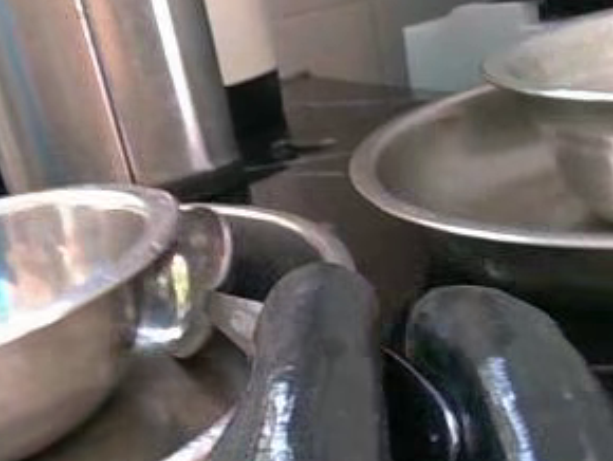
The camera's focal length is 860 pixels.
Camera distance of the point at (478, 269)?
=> around 22.1 cm
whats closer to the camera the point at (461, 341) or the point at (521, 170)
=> the point at (461, 341)
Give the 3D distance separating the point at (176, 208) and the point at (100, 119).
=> around 17.7 cm
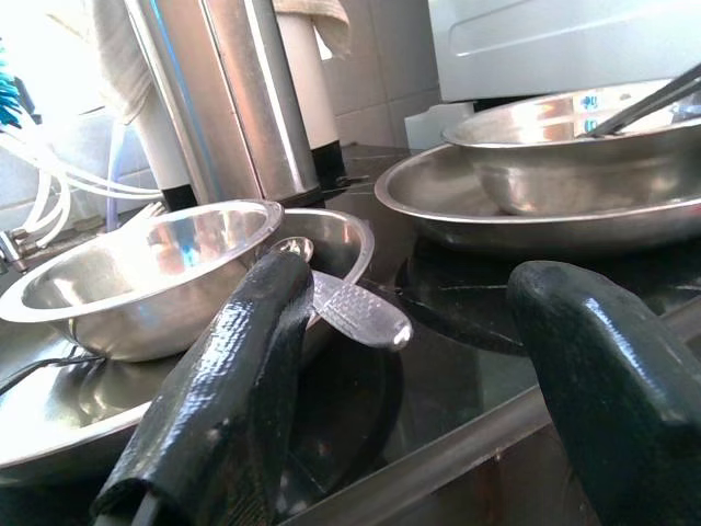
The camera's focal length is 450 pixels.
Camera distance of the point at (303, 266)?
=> around 9.2 cm
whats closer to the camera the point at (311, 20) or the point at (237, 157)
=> the point at (237, 157)
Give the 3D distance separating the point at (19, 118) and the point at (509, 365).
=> around 49.0 cm
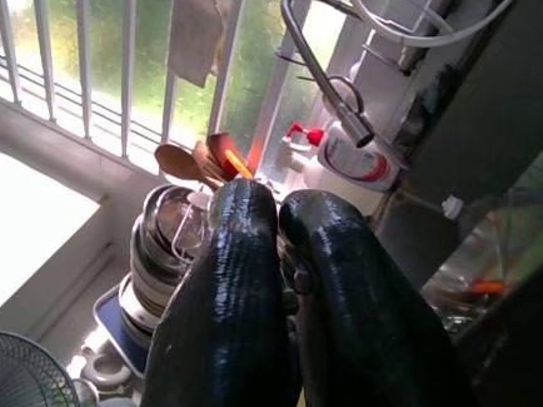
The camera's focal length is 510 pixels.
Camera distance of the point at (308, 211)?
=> around 8.8 cm
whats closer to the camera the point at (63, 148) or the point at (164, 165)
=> the point at (164, 165)
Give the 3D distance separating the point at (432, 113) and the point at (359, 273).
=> around 63.3 cm
